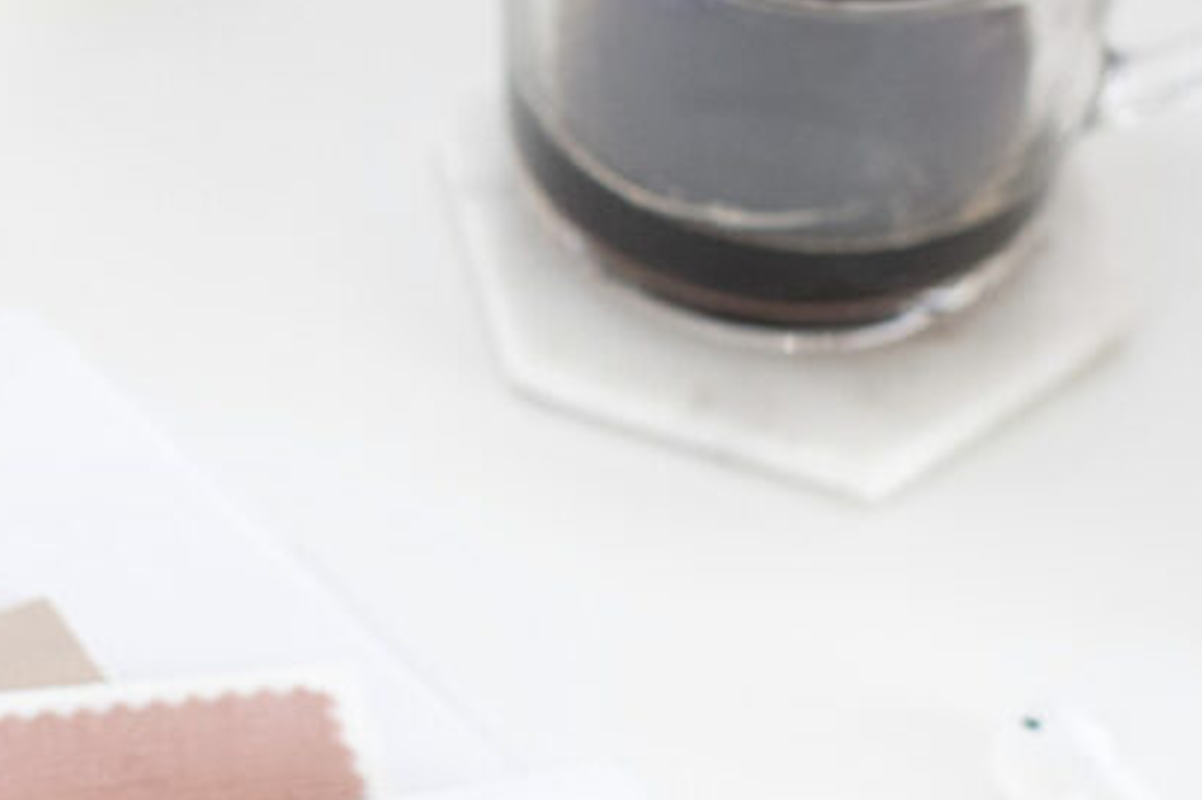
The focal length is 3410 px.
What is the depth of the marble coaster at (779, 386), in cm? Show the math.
Edges: (452, 230), (1128, 300)
True size ≈ 13.1 cm
Apparent size = √((1128 - 452)² + (300 - 230)²) = 680 px
Distance from the camera = focal length × true size / apparent size = 3410 × 13.1 / 680 = 65.7 cm
